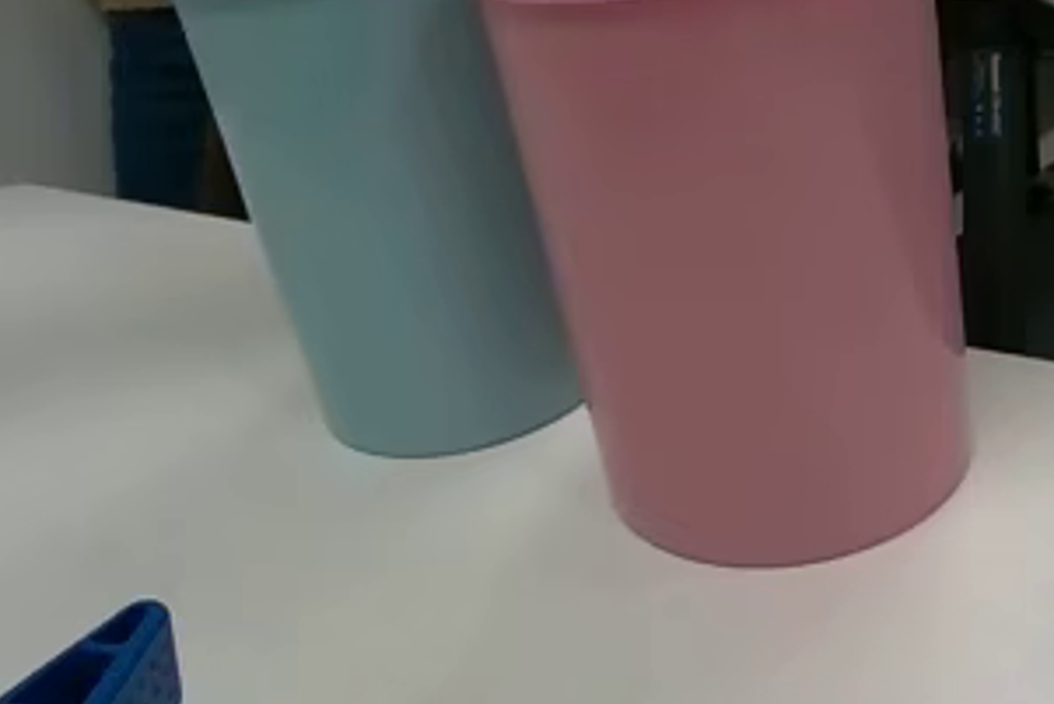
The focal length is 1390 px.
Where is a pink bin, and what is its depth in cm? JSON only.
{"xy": [740, 183], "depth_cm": 43.6}
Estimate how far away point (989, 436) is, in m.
0.549
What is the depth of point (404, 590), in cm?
52.2
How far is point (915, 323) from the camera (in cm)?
48.1
